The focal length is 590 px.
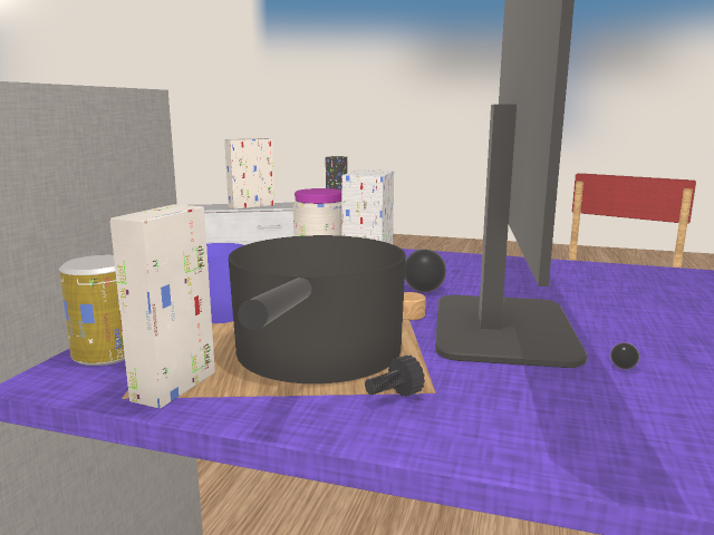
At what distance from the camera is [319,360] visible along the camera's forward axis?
601mm

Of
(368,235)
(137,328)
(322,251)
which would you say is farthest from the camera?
(368,235)

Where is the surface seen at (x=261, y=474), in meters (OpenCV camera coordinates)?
(-0.296, 0.642, 1.828)

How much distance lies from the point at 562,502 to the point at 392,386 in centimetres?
18.6

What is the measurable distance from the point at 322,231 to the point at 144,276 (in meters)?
0.462

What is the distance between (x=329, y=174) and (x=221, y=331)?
6.222 feet

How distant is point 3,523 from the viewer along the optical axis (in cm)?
94.8

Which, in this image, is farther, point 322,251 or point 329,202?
point 329,202

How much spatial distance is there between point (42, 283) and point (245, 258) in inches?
18.93

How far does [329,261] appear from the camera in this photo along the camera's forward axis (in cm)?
77.3

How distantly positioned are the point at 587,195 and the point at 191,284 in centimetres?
207.5

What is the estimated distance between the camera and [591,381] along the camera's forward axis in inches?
24.23

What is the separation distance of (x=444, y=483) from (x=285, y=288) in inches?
7.92

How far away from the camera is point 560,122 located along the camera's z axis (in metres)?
0.432

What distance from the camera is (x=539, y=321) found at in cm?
76.1

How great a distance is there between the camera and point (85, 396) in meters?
0.582

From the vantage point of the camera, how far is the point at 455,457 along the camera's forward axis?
481mm

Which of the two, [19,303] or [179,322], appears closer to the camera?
[179,322]

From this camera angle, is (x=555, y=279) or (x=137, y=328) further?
(x=555, y=279)

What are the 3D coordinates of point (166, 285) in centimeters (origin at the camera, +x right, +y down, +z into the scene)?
(-17.6, 1.7, 54.7)

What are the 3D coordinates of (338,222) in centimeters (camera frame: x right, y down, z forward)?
(-3.0, -7.4, 97.2)

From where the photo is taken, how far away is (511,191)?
693mm

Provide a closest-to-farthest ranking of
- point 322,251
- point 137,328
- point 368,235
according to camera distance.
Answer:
point 137,328
point 322,251
point 368,235
